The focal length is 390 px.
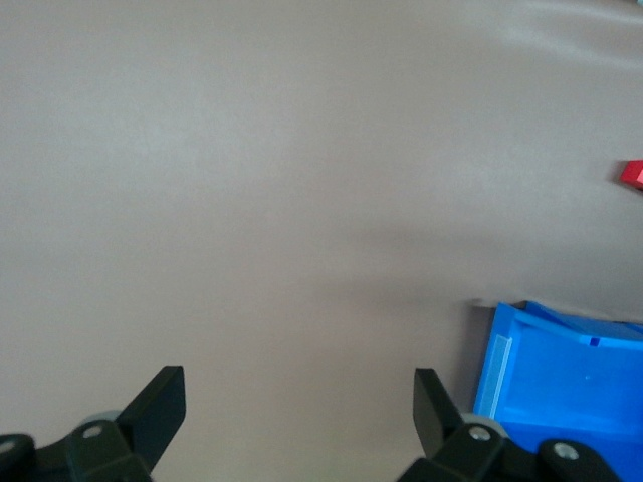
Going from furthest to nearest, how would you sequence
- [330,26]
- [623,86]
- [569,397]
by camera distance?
[569,397] → [623,86] → [330,26]

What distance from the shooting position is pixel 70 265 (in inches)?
23.91

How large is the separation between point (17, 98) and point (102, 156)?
5.49 inches

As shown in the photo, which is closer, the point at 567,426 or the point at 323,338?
the point at 323,338

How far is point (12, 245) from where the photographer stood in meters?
0.60

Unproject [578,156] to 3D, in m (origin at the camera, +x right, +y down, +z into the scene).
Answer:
(0.403, -0.142, 0.614)

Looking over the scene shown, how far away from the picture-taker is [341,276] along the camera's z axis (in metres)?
0.63

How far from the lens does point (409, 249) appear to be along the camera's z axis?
2.056 ft

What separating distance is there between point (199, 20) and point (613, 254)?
74.7 cm

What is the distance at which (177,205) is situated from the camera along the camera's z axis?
1.965ft

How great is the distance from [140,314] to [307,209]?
320mm

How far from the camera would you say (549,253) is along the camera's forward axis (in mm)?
637

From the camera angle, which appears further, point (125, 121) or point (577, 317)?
point (577, 317)

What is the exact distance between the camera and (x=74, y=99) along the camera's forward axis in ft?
1.85

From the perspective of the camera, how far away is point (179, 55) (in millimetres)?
560

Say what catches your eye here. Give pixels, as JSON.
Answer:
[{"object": "red cube", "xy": [632, 173]}]

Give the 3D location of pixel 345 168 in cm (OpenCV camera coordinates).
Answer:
(3.2, -11.9, 60.3)

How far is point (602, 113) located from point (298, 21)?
489mm
